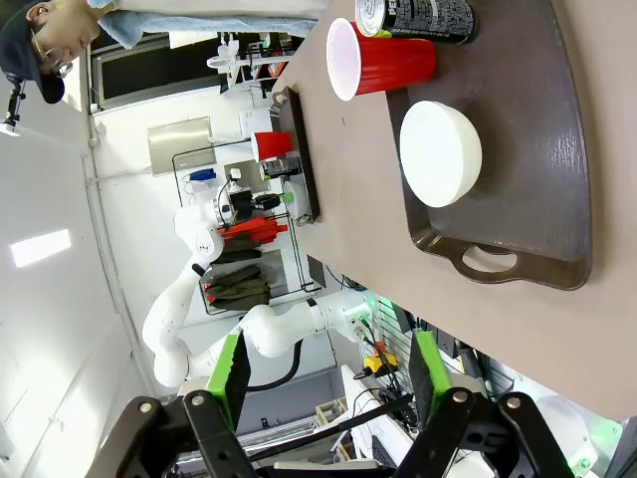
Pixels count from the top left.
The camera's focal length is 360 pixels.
**Question:** Camera distance of the point at (119, 75)?
A) 916 centimetres B) 368 centimetres C) 581 centimetres D) 233 centimetres
**Answer:** B) 368 centimetres

**Question:** how far past the point at (606, 145) is the point at (19, 221), depth-wise
A) 21 centimetres B) 193 centimetres C) 43 centimetres D) 92 centimetres
**Answer:** B) 193 centimetres

**Question:** Quick one: depth of the point at (155, 132)?
A) 773 centimetres B) 388 centimetres
**Answer:** B) 388 centimetres

**Question:** Let me know the depth of the point at (171, 272).
A) 1328 centimetres B) 410 centimetres C) 738 centimetres
**Answer:** B) 410 centimetres

**Question:** Hey, which is nearer the camera, the point at (386, 207) or the point at (301, 270)?
A) the point at (301, 270) B) the point at (386, 207)
**Answer:** B) the point at (386, 207)

**Question:** how far apart the point at (171, 272) and the point at (386, 207)
A) 401 centimetres B) 737 centimetres
**Answer:** A) 401 centimetres

